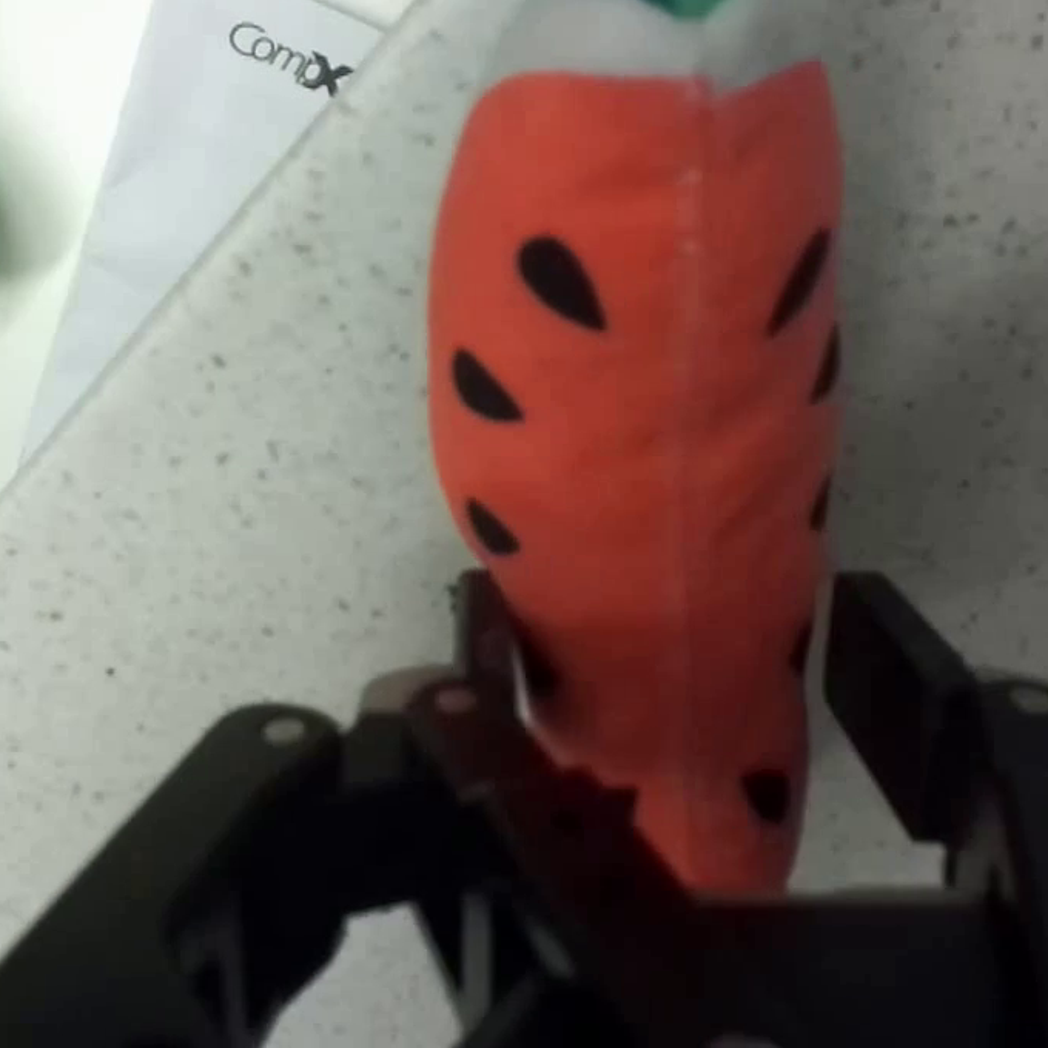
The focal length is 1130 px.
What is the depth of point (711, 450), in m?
0.13
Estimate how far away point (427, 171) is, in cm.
16.3
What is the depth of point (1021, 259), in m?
0.16
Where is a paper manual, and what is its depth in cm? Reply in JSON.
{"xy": [248, 56], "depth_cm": 30.4}
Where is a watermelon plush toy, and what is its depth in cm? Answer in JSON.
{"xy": [632, 267], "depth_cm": 11.3}
